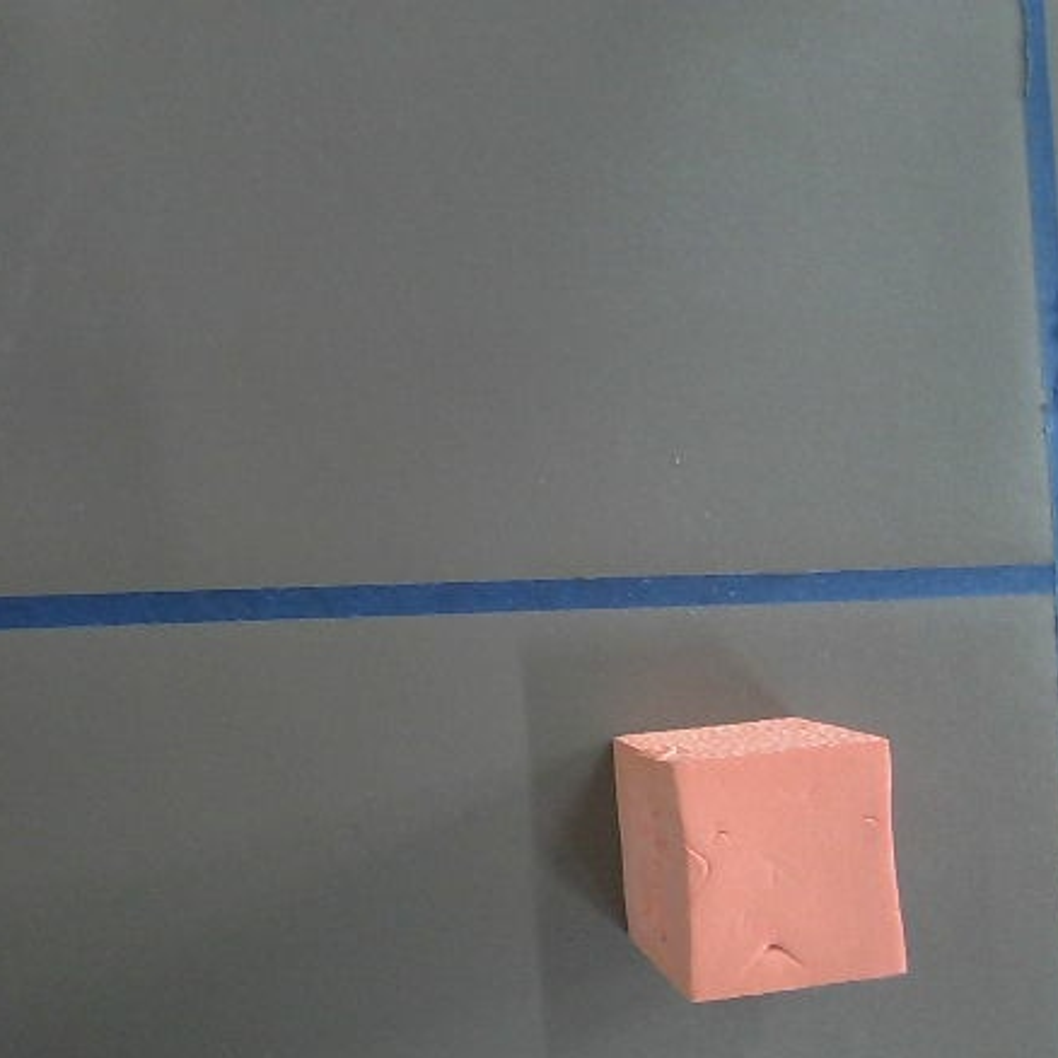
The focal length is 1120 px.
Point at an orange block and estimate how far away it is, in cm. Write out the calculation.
Location: (759, 858)
Endpoints: (623, 870), (893, 846)
Size in pixels = sqrt((893 - 623)^2 + (870 - 846)^2) = 271 px
Actual size: about 7.7 cm
Depth = focal length * actual size / size in pixels = 1120 * 7.7 / 271 = 31.8 cm
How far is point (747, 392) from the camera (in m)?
0.359
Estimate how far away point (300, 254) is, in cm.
34.4
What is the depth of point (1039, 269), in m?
0.371
